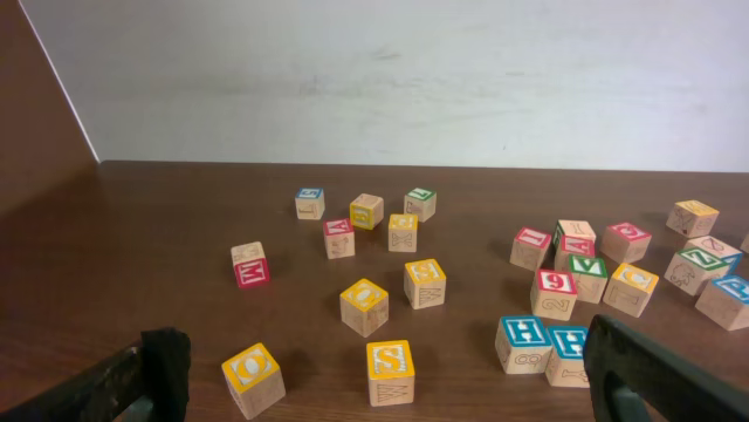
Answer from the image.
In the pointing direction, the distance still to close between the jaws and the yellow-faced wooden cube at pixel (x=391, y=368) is 114 mm.
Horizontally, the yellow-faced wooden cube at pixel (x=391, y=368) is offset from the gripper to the right.
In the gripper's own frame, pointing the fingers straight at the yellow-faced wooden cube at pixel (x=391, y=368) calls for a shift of 12 mm to the right and 137 mm down.
